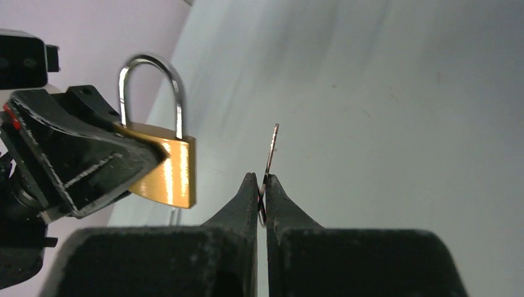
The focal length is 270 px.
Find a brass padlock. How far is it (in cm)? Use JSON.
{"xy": [166, 185], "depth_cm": 18.0}
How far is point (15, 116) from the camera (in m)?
0.187
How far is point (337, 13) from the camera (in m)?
0.333
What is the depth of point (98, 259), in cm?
3.2
